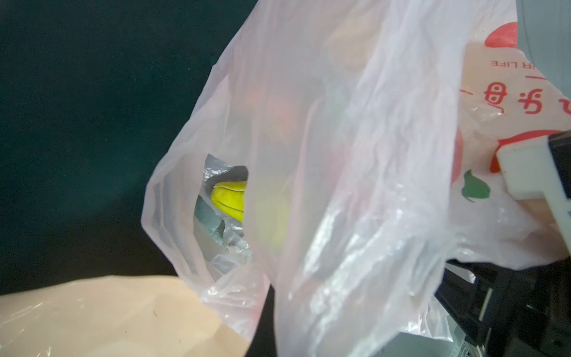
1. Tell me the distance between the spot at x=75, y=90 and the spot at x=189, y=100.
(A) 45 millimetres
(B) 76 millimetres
B
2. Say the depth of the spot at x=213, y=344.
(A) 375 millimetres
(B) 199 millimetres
B
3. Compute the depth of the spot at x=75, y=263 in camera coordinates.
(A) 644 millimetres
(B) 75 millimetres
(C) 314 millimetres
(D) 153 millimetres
D
